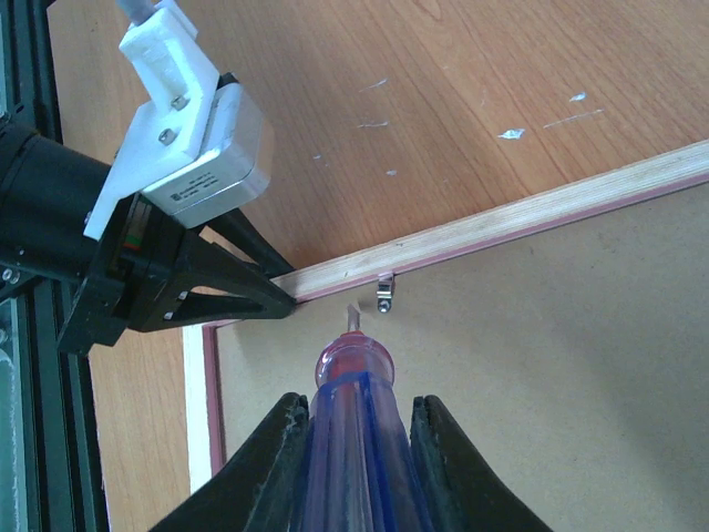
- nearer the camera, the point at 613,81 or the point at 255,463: point at 255,463
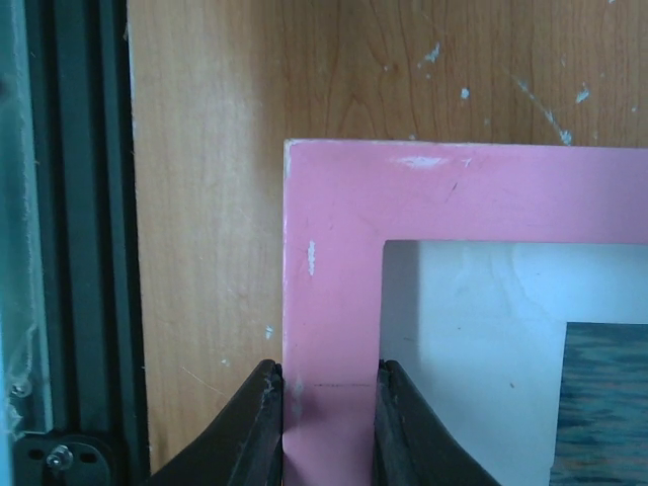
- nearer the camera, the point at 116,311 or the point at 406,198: point at 406,198
